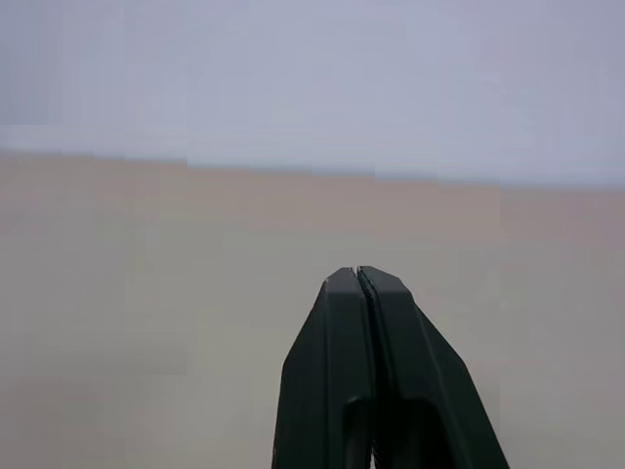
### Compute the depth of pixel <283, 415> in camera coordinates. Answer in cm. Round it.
6 cm

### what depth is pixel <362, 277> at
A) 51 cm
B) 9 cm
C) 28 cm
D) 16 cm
B) 9 cm

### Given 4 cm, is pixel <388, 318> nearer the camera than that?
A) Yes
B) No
B) No

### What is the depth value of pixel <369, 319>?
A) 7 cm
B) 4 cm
A) 7 cm

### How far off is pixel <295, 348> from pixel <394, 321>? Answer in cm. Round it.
2 cm

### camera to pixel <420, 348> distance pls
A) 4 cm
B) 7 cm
B) 7 cm

